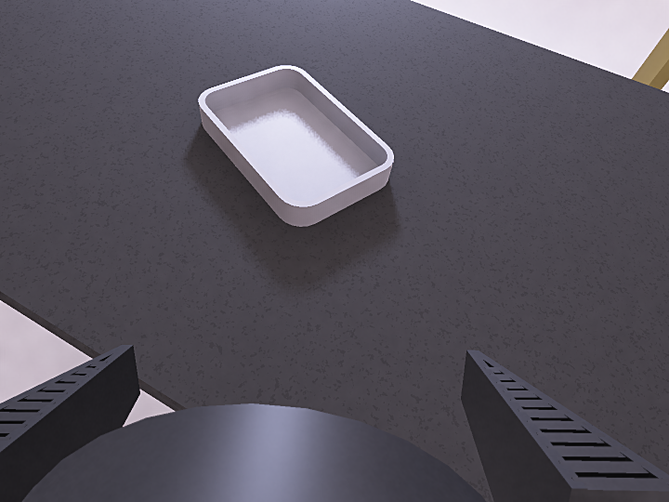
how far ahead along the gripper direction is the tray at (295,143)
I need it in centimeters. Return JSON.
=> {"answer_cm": 37.2}
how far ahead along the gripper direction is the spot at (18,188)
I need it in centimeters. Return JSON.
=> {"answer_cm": 28.8}
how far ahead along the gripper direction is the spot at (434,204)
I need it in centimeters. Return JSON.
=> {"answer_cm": 32.8}
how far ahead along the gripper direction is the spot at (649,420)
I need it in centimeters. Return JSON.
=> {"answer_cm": 17.3}
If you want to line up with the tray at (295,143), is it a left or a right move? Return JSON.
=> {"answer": "left"}
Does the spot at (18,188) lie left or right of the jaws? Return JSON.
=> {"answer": "left"}
